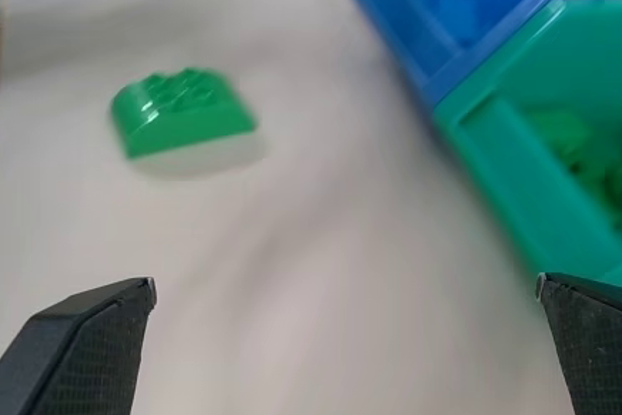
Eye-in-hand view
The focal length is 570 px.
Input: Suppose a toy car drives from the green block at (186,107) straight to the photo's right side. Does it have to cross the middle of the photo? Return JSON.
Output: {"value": "yes"}
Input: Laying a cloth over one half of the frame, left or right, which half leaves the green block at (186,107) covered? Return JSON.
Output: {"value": "left"}
